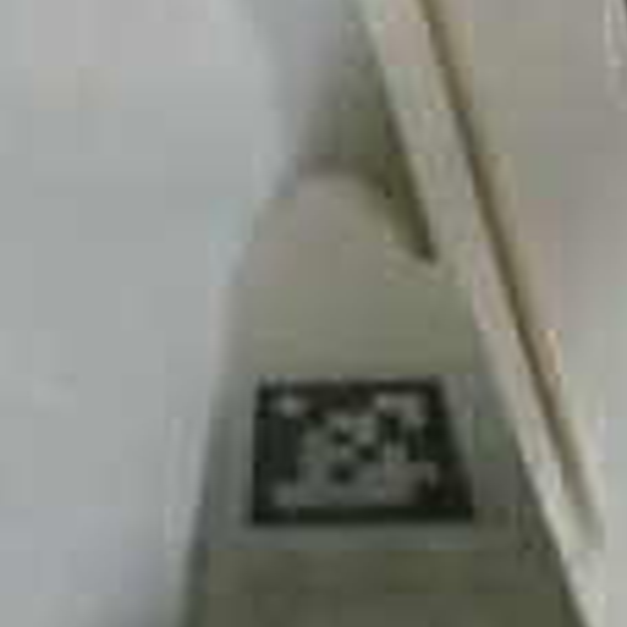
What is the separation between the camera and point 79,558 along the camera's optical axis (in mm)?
149

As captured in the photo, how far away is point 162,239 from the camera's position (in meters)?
0.141

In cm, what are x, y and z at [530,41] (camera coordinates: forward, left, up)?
(11.5, -2.9, 2.0)

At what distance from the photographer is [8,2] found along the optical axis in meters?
0.134

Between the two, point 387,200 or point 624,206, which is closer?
point 624,206

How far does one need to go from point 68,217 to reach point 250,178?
29mm

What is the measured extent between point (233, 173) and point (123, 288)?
0.021m

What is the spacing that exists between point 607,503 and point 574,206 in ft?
0.085

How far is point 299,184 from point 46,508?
5.3 centimetres

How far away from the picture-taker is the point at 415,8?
11.4 cm

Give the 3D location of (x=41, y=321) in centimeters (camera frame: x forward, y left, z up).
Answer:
(14.2, 4.5, -0.1)

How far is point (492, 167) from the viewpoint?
118 millimetres

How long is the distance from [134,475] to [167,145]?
0.032 metres

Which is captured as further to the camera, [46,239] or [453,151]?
[46,239]

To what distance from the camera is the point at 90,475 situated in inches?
5.77

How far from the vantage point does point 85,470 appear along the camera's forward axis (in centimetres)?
14.6

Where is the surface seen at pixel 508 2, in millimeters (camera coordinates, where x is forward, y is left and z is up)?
(114, -26, 23)

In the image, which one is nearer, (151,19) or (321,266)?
(321,266)

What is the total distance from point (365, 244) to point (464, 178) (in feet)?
0.064

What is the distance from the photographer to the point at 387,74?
0.379 ft

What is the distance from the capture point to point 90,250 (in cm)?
14.1
